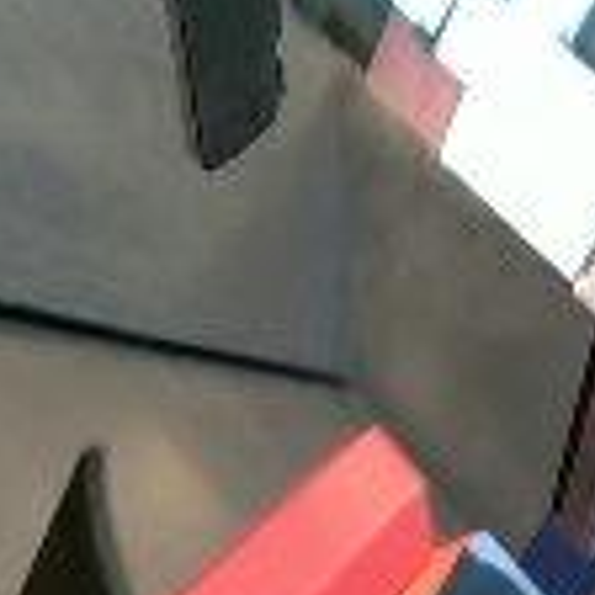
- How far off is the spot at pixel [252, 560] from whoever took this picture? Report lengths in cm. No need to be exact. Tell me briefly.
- The depth is 18 cm.
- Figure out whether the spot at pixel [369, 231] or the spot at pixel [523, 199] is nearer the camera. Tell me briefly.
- The spot at pixel [369, 231] is in front.
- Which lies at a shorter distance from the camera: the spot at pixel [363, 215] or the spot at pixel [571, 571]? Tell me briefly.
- Closer: the spot at pixel [571, 571]
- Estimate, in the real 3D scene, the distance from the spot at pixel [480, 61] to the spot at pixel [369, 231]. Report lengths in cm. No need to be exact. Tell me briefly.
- 109 cm or so.
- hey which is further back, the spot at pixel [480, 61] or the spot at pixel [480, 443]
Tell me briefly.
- The farther one is the spot at pixel [480, 61].
